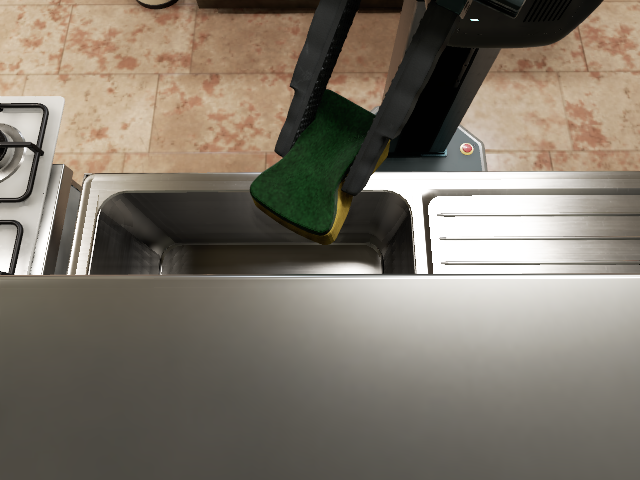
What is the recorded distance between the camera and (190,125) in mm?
1858

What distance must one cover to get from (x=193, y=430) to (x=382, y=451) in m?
0.070

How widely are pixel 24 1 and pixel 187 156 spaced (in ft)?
3.958

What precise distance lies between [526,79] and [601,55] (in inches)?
15.08

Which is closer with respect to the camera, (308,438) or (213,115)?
(308,438)

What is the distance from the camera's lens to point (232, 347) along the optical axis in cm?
16.7

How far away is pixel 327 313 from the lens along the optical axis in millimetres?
171

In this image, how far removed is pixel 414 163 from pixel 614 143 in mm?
982

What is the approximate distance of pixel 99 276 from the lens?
17.6 centimetres

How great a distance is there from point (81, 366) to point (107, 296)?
28mm

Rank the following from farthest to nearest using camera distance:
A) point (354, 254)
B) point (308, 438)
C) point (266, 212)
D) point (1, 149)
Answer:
point (354, 254) > point (1, 149) > point (266, 212) > point (308, 438)

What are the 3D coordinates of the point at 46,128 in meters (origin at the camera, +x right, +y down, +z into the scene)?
(-0.551, -0.224, 0.861)

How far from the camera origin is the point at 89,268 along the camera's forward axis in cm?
74.6

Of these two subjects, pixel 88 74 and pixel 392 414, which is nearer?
pixel 392 414

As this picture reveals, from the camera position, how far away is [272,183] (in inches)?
11.18

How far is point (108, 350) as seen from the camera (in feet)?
0.547

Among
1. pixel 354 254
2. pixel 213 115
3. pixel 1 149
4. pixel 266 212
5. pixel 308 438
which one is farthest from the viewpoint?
pixel 213 115

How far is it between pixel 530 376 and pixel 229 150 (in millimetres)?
1775

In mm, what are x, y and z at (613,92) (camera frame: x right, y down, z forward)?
(1301, -654, 1896)

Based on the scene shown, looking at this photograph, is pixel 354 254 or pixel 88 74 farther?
pixel 88 74

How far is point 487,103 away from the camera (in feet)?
6.178

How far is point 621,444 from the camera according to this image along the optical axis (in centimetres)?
15.6

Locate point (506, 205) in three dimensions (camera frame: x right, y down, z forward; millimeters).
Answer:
(341, -63, 781)
